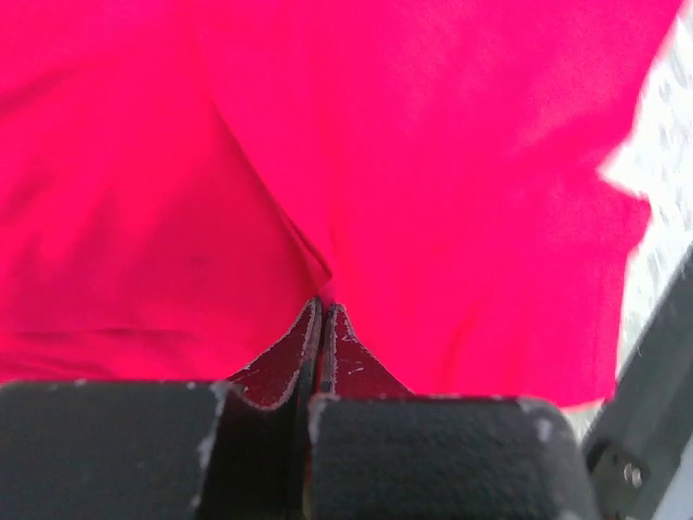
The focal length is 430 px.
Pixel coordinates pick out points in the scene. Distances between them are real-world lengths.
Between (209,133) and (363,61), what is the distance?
8.5 cm

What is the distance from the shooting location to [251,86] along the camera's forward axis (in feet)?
0.64

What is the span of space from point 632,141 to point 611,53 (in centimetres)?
6.3

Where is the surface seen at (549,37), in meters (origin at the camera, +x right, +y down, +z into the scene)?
(0.124, -0.136, 0.253)

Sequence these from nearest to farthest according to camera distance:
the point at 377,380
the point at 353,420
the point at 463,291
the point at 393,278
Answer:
the point at 353,420 < the point at 377,380 < the point at 393,278 < the point at 463,291

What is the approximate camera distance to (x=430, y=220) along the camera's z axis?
24.5 centimetres

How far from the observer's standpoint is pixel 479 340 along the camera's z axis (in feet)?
0.90

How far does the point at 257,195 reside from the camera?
0.21 metres

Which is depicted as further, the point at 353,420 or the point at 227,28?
the point at 227,28

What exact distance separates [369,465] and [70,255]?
0.20 m

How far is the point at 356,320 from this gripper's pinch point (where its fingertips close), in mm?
92

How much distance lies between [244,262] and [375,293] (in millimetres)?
76

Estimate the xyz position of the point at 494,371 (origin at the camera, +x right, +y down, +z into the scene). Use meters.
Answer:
(0.101, 0.073, 0.285)

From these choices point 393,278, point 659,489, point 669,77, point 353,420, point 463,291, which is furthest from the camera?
point 659,489

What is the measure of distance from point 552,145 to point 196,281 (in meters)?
0.23

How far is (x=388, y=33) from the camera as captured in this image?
0.700ft

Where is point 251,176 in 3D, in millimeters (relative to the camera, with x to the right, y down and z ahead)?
(-45, -42, 203)

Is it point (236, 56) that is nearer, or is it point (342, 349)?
point (342, 349)

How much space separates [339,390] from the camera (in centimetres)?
7.6

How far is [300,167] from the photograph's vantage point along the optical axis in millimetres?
210

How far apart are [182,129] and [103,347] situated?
0.348ft

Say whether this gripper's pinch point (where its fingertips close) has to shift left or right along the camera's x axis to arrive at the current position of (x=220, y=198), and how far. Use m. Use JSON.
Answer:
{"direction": "left", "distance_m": 0.053}

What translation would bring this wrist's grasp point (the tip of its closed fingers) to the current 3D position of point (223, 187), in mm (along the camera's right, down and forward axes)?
(-51, -53, 51)

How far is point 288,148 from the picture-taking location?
0.21 metres

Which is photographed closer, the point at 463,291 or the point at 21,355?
the point at 21,355

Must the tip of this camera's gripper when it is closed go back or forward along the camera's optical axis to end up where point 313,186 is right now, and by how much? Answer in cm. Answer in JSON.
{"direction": "forward", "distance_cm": 6.6}

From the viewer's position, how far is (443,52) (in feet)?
0.74
